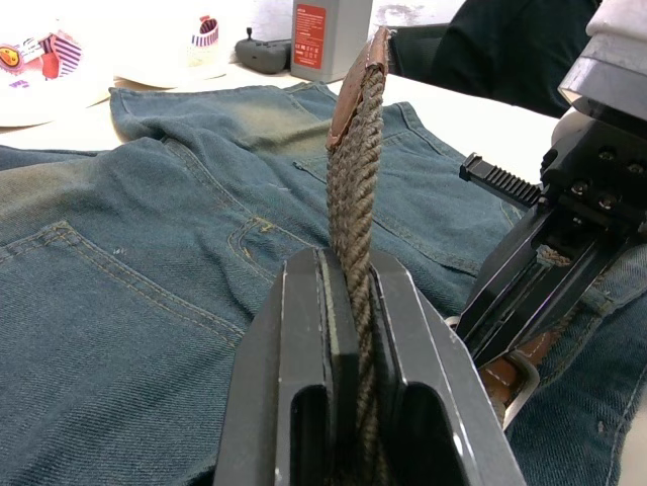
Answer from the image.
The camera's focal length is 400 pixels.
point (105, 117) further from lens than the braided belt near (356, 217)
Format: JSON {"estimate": true}
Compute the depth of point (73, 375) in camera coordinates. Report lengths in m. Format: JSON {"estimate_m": 0.169}
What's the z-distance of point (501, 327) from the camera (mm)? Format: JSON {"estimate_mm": 148}
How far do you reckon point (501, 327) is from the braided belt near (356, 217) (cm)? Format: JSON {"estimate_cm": 10.2}
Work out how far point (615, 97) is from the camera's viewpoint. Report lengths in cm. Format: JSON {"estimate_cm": 11.4}
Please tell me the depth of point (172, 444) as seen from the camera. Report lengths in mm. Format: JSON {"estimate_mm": 151}
